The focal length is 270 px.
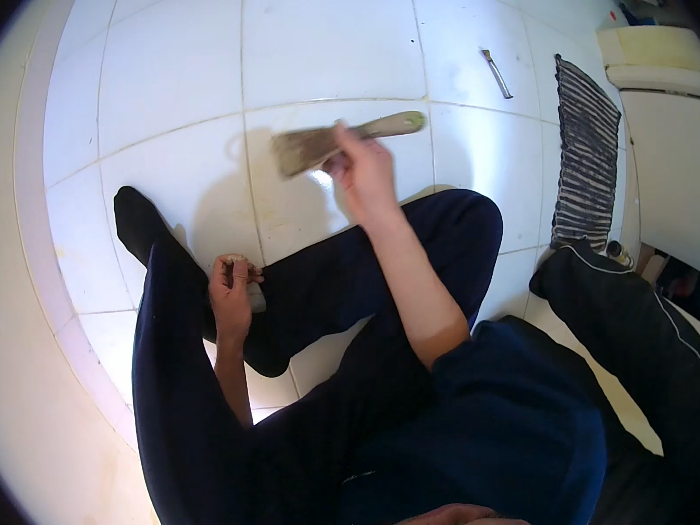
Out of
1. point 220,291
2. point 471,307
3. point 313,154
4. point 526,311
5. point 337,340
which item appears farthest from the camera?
point 526,311

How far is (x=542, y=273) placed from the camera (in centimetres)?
53.6

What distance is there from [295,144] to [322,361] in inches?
16.19

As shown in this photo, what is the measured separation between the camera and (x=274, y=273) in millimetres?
414

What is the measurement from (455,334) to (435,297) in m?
0.061

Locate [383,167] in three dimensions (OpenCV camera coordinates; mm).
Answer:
(37, -105, 283)

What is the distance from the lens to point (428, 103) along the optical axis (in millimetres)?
379

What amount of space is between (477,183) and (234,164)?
16.52 inches

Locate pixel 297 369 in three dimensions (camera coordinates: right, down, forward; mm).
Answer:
(-108, 223, 518)

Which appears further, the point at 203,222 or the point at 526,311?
the point at 526,311

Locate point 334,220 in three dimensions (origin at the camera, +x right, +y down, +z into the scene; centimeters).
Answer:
(-2.3, -6.4, 41.2)

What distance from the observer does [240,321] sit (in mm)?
342

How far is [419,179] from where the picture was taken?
1.400ft

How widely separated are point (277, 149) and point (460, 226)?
0.828ft

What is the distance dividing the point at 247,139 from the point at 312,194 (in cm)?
13.2

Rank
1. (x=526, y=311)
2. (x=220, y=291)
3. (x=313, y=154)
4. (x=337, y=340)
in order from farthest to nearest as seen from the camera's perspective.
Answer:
(x=526, y=311) → (x=337, y=340) → (x=220, y=291) → (x=313, y=154)

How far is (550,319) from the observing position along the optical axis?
0.508m

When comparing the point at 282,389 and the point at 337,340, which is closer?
the point at 337,340

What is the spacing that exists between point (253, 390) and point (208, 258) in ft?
1.210

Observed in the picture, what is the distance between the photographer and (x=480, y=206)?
341 millimetres

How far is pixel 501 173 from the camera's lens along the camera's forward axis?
0.450m

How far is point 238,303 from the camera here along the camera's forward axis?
0.342m

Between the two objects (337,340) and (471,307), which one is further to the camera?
(337,340)
